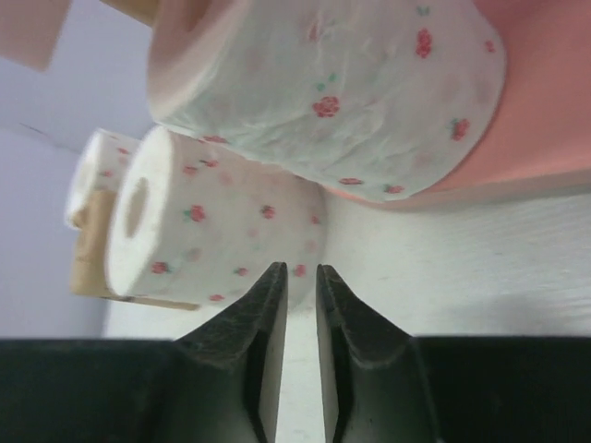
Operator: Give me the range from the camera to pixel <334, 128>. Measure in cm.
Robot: 14.2 centimeters.
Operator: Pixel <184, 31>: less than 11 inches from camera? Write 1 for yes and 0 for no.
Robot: 1
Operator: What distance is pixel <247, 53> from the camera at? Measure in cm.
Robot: 11.6 centimeters.
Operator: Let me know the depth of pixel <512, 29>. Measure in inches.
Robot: 6.7 inches.
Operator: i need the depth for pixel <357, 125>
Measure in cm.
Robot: 14.1 centimeters.
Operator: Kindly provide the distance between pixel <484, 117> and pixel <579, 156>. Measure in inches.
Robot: 1.6 inches.
